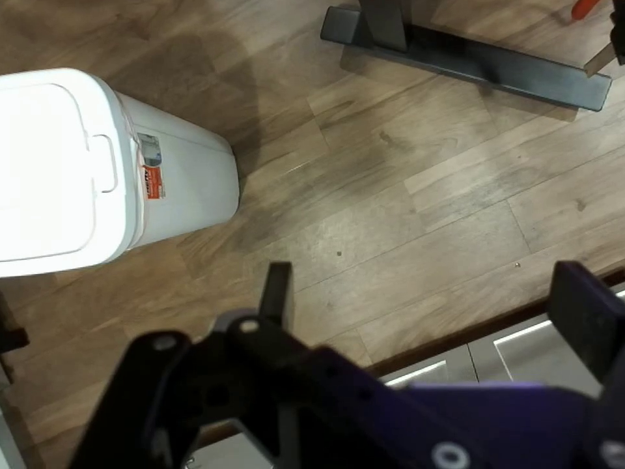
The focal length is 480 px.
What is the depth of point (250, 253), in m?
1.318
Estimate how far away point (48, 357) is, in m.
1.490
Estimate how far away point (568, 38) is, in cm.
111.6
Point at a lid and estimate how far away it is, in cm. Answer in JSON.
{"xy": [27, 202], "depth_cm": 76.3}
